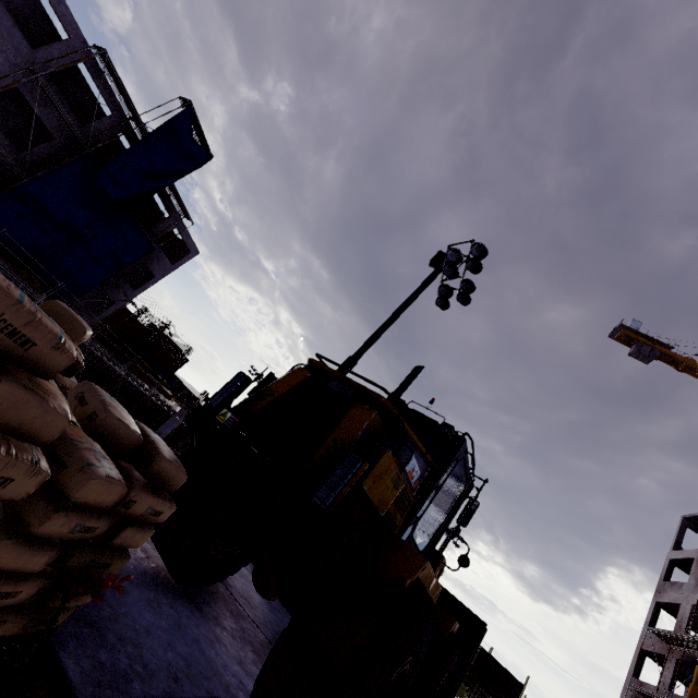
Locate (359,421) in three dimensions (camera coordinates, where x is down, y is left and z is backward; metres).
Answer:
(0.72, -0.10, -3.48)

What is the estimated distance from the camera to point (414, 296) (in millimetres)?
11820

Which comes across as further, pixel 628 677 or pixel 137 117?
pixel 628 677

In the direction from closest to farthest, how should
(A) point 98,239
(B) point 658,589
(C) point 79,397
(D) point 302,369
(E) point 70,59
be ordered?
1. (C) point 79,397
2. (D) point 302,369
3. (E) point 70,59
4. (A) point 98,239
5. (B) point 658,589

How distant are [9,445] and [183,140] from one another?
31.2 m

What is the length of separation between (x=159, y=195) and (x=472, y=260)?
27.7 m

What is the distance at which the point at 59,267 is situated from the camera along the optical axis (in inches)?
956

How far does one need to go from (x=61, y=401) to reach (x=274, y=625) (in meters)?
6.66

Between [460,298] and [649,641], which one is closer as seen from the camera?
[460,298]

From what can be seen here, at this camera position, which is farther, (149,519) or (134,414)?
(134,414)

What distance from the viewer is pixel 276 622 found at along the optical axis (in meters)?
6.51

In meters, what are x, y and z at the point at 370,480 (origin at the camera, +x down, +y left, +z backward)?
(1.21, -0.20, -3.21)

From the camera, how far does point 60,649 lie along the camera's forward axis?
94.5 inches

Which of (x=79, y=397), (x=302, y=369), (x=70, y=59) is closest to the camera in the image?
(x=79, y=397)

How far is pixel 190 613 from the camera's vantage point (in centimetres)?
422

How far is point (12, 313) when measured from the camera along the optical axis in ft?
4.47

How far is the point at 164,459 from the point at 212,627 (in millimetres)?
3329

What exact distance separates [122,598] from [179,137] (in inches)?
1192

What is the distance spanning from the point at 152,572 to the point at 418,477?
3624 millimetres

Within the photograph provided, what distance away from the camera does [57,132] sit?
21.9 meters

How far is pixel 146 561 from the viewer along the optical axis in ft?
14.5

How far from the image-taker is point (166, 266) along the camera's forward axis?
32.3 meters

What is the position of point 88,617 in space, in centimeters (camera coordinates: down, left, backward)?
(219, 212, -285)
